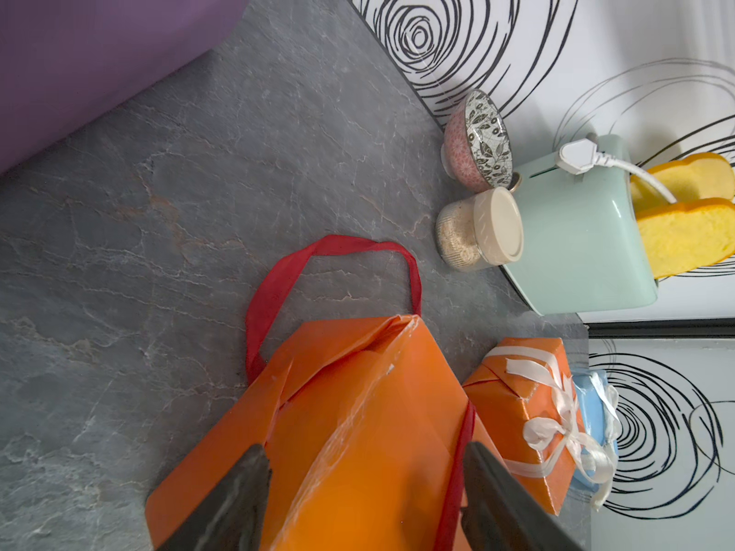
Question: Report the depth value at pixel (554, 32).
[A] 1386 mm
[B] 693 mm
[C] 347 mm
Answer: [C] 347 mm

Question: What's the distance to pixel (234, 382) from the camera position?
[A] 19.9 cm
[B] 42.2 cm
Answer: [A] 19.9 cm

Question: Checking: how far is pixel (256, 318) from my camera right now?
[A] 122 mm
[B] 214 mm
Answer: [B] 214 mm

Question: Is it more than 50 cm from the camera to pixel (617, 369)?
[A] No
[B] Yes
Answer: [B] Yes

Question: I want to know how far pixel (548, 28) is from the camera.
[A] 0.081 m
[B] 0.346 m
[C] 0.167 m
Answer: [B] 0.346 m

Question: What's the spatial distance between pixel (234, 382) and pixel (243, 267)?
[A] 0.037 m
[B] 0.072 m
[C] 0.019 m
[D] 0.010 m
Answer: [B] 0.072 m

